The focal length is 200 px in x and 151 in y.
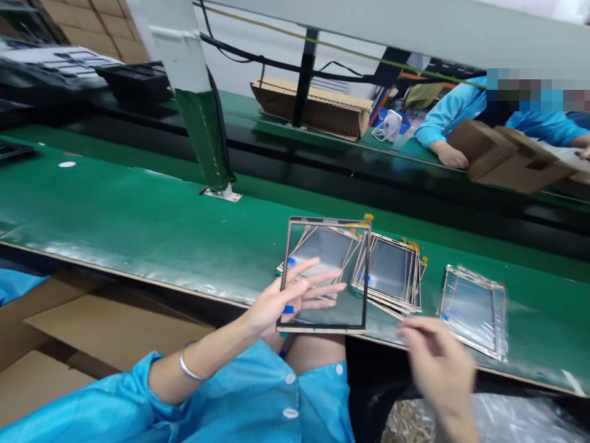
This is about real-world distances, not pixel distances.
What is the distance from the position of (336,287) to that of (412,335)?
10.8 cm

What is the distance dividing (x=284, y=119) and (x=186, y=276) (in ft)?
3.26

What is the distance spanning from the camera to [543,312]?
0.46 metres

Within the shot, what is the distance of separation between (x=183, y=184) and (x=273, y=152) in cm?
37.3

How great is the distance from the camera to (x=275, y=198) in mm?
589

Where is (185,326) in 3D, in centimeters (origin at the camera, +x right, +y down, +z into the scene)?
(-38.7, 49.9, 70.6)

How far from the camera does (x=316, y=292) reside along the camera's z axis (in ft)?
0.90

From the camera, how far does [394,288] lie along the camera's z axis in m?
0.41

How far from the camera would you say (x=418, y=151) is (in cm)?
101.3

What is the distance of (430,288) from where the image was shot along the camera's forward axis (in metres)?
0.44

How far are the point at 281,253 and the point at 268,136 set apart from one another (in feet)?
3.29

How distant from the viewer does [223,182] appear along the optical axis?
480 millimetres

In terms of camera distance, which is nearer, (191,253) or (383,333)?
(383,333)

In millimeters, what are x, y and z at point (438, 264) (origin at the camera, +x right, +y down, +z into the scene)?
(376, 147, 495)

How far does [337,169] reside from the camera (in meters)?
0.76

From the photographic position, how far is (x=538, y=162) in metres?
0.76

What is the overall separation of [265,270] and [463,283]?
1.604 feet

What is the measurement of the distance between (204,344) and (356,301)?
0.28 metres

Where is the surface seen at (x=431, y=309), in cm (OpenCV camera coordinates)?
(29.2, 25.1, 40.6)
